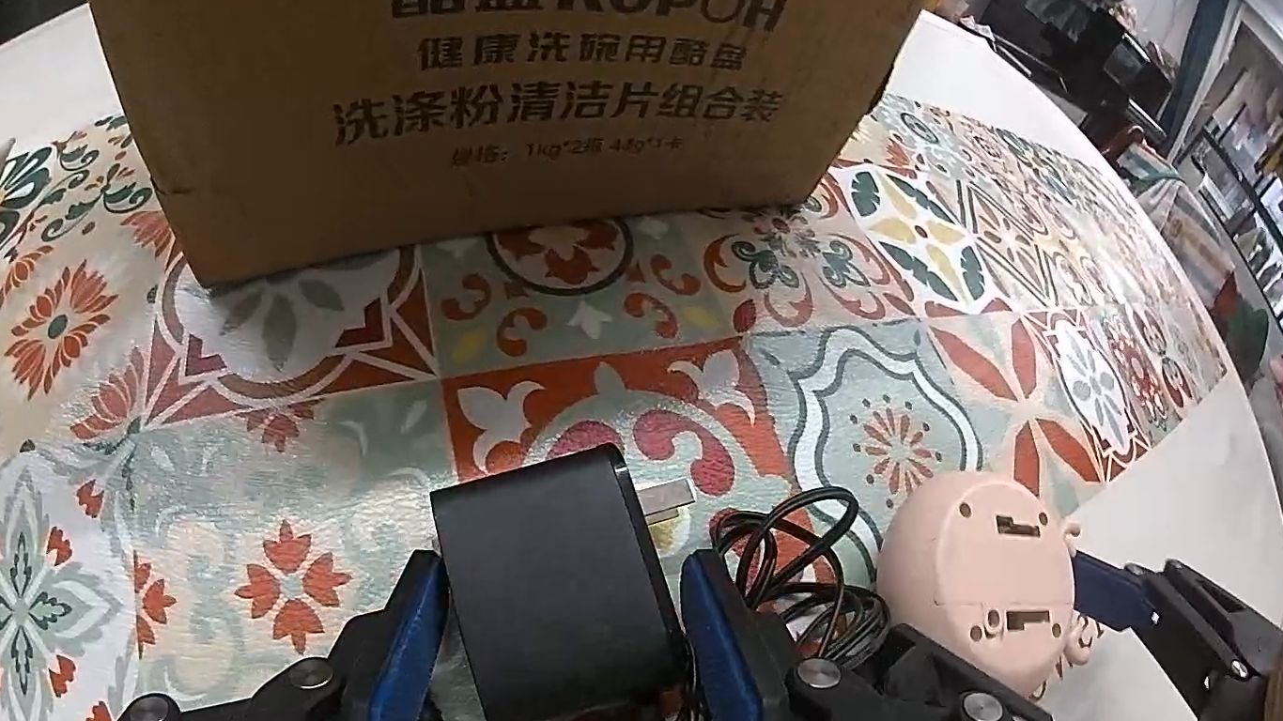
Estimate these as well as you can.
The black power adapter near (x=562, y=602) width?
=> 40 millimeters.
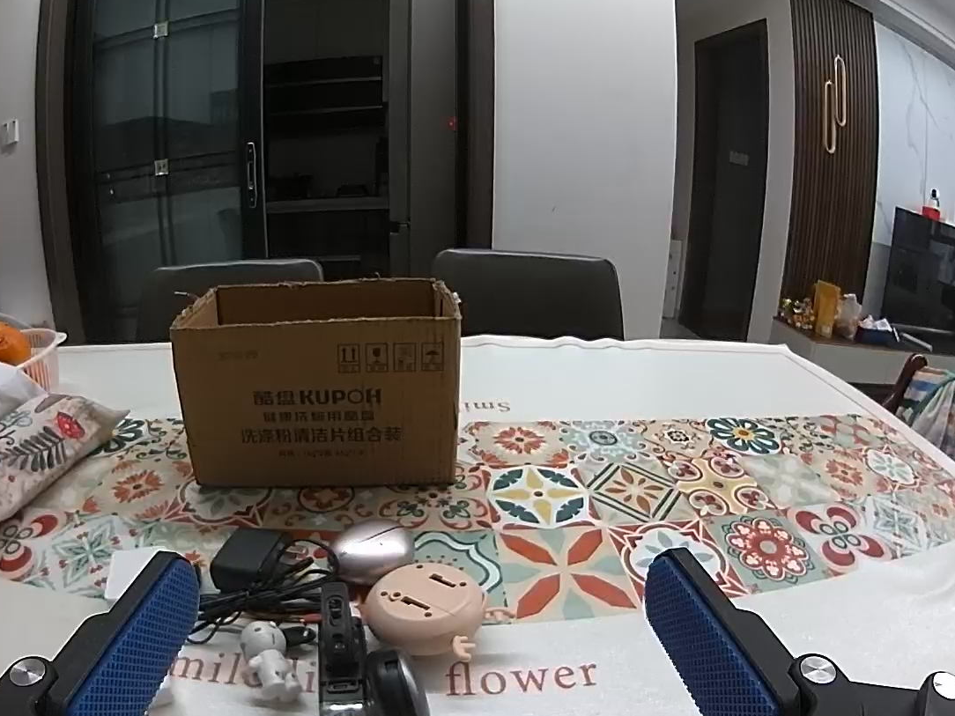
The cardboard box near (x=311, y=382) width?
=> 225 millimeters.
